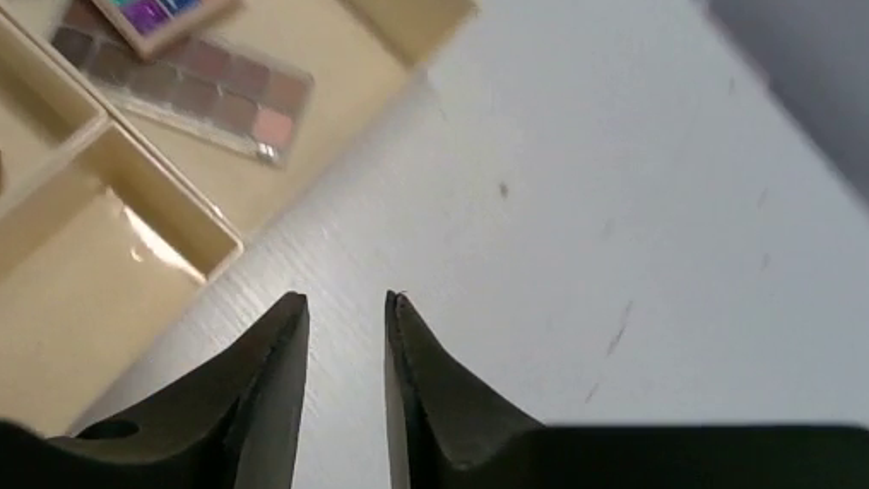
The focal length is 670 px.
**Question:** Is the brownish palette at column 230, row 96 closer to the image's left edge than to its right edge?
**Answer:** yes

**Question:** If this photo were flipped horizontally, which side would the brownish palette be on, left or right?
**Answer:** right

